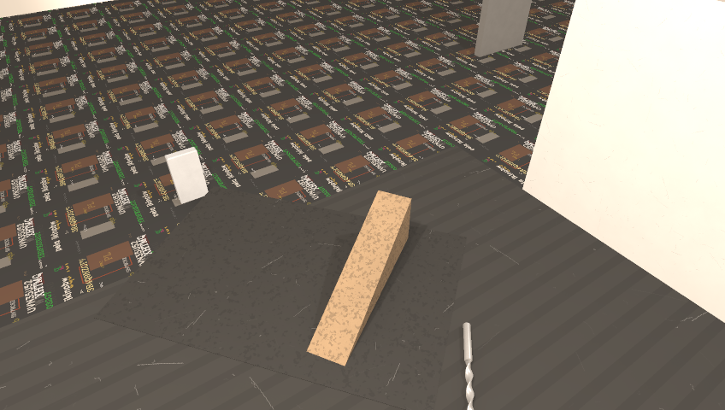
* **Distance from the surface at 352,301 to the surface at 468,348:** 5 inches
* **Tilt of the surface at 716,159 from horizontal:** 90°
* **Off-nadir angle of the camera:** 50°
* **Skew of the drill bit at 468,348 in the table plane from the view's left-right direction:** 82°
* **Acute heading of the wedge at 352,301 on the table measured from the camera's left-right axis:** 67°
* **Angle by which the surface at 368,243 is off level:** 18°
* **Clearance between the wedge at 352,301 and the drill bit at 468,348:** 4 inches
